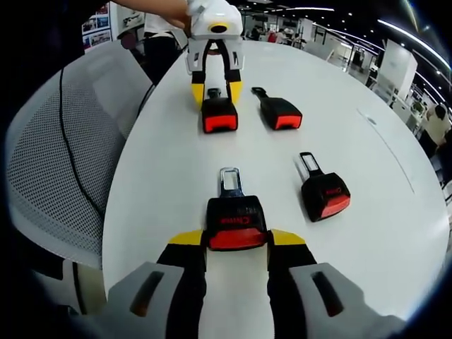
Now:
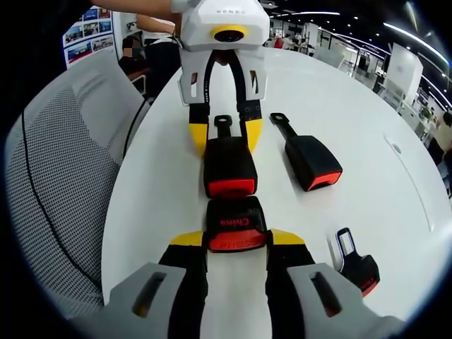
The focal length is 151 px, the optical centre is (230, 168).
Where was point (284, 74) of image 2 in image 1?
[270, 62]
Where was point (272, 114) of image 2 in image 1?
[253, 88]
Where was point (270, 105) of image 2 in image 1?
[252, 83]
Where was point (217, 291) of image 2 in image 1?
[207, 190]
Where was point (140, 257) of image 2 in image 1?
[148, 174]
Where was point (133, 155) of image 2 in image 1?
[145, 115]
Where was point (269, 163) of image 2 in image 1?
[247, 115]
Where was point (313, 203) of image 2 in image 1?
[281, 138]
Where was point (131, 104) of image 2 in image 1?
[138, 86]
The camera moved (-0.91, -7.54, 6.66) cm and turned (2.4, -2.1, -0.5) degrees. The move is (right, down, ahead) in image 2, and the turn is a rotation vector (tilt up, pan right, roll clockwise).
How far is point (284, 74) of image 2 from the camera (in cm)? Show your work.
Same point in image 1: (270, 62)
Lens distortion: too large to triangulate
Estimated depth ≈ 42.7 cm
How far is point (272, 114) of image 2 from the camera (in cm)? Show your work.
Same point in image 1: (253, 88)
Lens distortion: too large to triangulate
Estimated depth ≈ 24.4 cm
